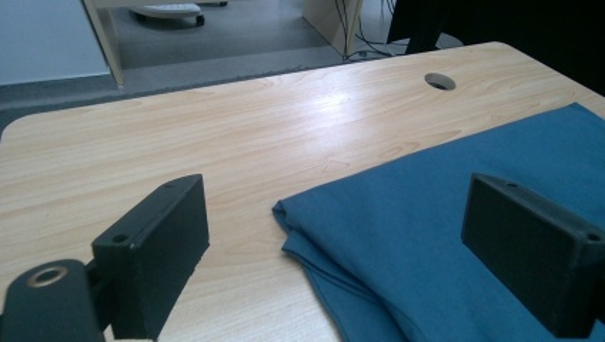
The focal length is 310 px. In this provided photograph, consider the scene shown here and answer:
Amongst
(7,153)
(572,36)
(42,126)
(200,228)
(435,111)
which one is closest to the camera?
(200,228)

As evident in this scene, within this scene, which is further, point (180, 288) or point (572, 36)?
point (572, 36)

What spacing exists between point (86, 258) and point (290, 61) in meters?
1.529

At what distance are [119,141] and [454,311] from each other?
344 mm

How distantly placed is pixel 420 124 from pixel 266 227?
0.246m

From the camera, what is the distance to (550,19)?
3.403 feet

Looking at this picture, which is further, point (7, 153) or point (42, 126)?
point (42, 126)

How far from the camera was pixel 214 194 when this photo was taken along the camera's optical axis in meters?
0.289

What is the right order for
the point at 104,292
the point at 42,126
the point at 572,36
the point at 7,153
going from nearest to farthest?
the point at 104,292, the point at 7,153, the point at 42,126, the point at 572,36

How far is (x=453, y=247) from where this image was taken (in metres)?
0.264

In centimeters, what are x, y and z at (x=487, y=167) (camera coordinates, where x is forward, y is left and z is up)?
(32.9, -19.7, 0.4)

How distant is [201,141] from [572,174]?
413 millimetres

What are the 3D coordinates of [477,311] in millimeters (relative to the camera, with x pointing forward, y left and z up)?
(225, -128, -103)

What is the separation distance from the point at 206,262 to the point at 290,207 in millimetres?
81

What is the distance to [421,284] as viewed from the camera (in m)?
0.235

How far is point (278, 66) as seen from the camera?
5.181 feet

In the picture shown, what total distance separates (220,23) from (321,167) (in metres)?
1.801

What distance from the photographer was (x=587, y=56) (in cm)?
95.1

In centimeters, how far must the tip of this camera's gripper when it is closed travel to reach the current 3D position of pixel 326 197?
16.5

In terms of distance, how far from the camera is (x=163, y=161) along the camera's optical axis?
1.014 ft

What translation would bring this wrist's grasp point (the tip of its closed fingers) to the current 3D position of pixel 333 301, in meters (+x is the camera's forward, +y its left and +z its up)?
(0.116, -0.013, -0.089)

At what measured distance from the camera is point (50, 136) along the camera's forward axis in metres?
0.317

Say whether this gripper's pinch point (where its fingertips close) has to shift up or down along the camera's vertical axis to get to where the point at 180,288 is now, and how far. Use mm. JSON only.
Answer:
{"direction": "down", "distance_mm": 23}

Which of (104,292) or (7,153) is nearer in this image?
(104,292)

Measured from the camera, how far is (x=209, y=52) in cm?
160.3

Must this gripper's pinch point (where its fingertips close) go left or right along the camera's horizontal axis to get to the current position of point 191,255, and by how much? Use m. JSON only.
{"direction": "left", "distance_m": 0.040}

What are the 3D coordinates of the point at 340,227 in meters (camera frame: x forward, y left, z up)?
(0.256, -0.031, -0.046)
